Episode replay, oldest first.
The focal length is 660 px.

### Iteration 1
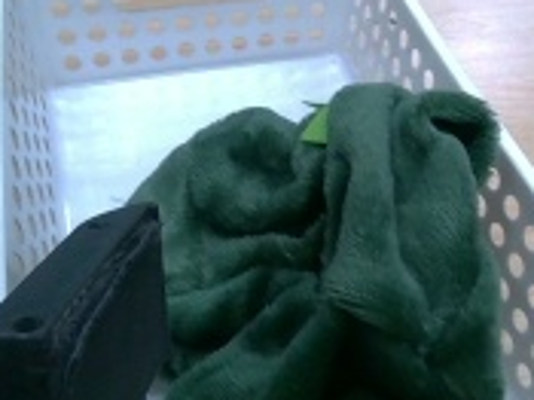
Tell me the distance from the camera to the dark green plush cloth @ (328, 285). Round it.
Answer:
7 inches
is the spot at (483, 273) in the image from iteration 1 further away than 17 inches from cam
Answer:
No
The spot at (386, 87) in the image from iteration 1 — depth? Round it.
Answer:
9 inches

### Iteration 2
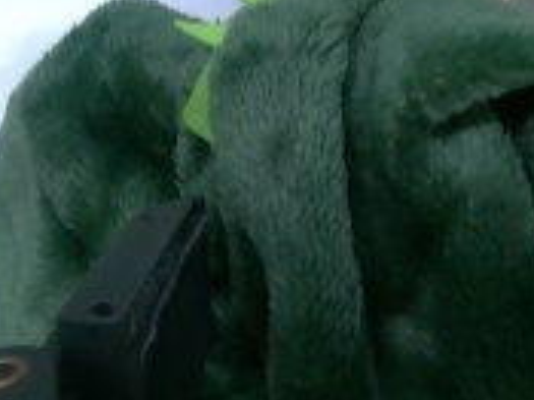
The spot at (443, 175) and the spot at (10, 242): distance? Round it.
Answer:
5 inches
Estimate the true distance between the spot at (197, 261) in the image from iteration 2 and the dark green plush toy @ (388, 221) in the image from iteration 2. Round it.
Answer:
1 inch
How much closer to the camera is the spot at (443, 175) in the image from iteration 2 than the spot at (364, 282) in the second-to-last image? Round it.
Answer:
4 inches
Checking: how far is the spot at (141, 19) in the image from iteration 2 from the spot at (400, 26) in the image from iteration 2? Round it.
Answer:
3 inches
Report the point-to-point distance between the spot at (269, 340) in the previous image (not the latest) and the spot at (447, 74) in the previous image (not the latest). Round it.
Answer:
5 inches
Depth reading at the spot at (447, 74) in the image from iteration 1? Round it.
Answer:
10 inches
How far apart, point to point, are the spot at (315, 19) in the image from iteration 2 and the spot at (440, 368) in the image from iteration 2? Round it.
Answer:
2 inches
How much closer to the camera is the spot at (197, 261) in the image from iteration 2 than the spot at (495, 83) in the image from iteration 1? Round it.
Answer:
11 inches
